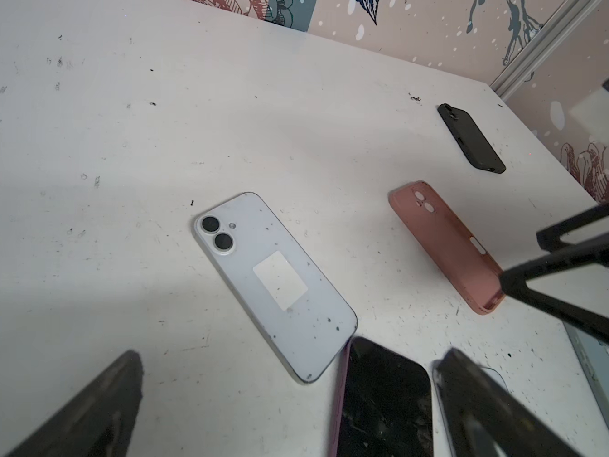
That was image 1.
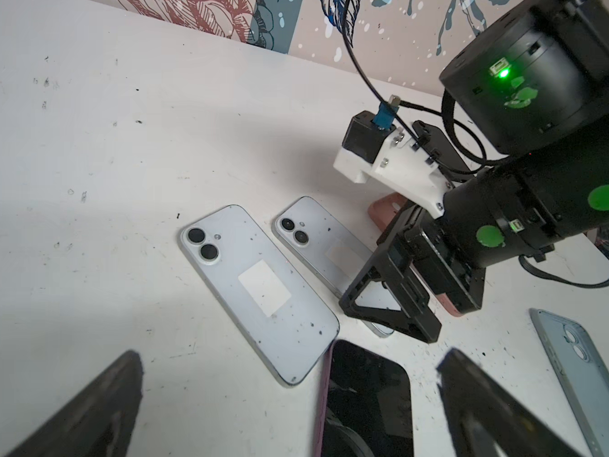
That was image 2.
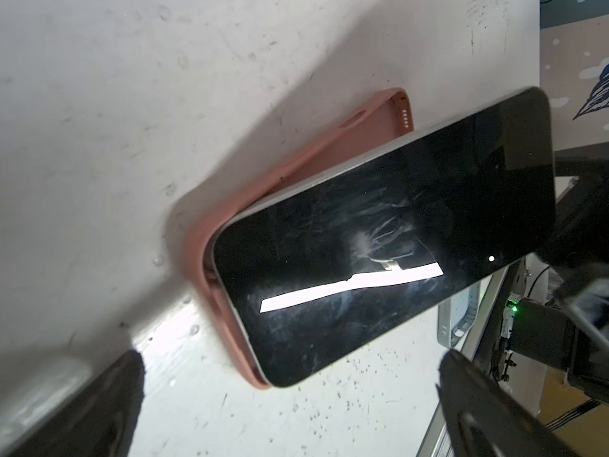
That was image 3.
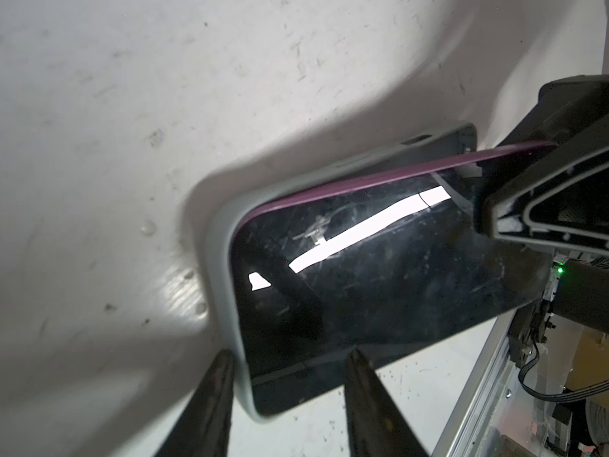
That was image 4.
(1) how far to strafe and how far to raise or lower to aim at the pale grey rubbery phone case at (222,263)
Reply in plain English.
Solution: Needs 1.8 centimetres left and 3.2 centimetres up to point at the pale grey rubbery phone case at (222,263).
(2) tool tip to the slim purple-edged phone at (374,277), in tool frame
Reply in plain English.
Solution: 3.3 centimetres right, 0.9 centimetres up and 2.7 centimetres forward from the fingertips.
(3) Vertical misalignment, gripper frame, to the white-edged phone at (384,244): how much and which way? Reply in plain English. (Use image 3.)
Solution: 1.7 centimetres up.
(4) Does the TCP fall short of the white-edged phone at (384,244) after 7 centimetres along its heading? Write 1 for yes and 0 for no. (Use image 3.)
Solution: 0
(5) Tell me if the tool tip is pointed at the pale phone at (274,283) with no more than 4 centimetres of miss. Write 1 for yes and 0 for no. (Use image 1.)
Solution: 0
